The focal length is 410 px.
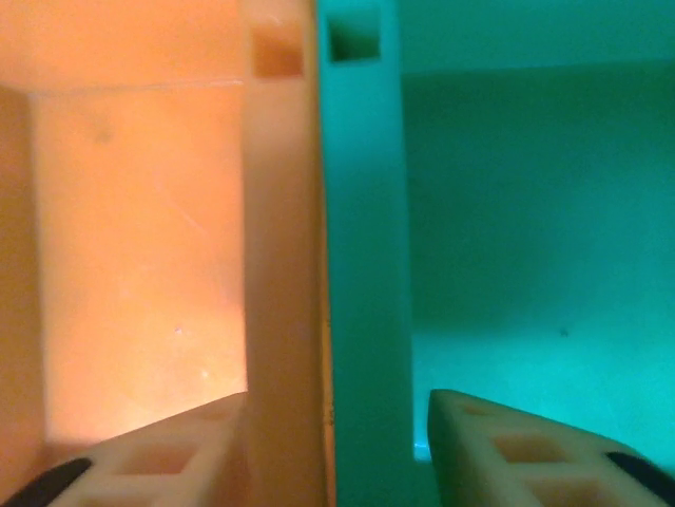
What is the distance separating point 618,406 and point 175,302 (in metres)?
0.14

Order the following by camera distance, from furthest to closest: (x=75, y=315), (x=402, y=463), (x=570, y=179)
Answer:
(x=75, y=315)
(x=570, y=179)
(x=402, y=463)

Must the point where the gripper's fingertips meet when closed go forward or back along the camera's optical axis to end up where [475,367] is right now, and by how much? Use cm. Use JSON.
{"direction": "forward", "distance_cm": 3.1}

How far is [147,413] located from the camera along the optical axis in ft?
0.46

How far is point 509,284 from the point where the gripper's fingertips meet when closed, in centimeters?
6.2

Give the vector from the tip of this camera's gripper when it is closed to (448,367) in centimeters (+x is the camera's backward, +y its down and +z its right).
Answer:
(-3.1, -0.1, 3.2)

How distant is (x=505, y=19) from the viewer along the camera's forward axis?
9.1 centimetres

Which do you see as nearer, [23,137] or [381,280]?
[381,280]

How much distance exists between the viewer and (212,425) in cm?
7.4

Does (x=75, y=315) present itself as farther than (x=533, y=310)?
Yes

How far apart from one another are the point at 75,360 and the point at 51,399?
0.02m

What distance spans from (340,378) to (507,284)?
8.6 centimetres

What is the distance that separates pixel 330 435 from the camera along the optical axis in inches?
2.10

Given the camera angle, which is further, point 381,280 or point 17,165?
point 17,165

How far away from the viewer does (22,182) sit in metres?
0.13

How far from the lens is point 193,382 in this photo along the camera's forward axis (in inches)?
5.45

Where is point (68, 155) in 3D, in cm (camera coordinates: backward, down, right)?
(-13.9, -3.3, -9.3)

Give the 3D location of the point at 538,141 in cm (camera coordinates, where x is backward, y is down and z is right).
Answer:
(-11.8, -3.2, 5.7)

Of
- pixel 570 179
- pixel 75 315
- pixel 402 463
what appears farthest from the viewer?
pixel 75 315

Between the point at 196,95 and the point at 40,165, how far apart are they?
2.35 inches

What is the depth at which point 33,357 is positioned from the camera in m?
0.14

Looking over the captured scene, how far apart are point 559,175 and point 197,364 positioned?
128 mm

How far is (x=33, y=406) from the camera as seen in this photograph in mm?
136

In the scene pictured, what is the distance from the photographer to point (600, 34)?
9.8 cm

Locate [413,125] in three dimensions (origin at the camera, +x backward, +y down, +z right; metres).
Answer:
(-0.119, -0.037, 0.021)

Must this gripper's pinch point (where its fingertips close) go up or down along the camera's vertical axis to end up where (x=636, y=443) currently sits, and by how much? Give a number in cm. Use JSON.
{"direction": "down", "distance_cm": 2.1}

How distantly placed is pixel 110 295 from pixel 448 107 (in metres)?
0.13
